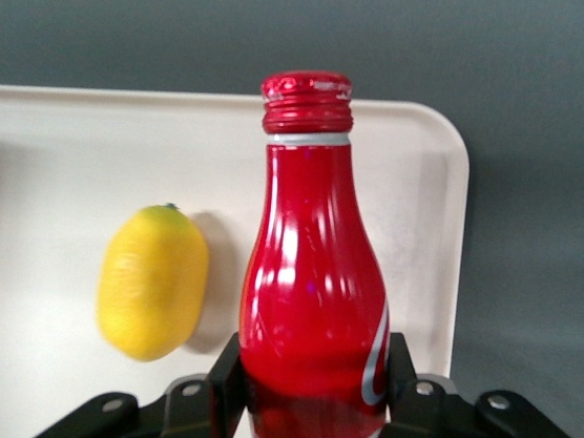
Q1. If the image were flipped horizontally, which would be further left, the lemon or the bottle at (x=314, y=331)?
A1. the bottle

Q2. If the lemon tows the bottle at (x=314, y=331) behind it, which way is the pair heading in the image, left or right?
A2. left

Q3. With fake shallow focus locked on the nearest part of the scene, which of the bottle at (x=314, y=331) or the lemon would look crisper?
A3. the bottle

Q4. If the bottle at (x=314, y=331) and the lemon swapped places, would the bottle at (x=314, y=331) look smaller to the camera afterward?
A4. yes

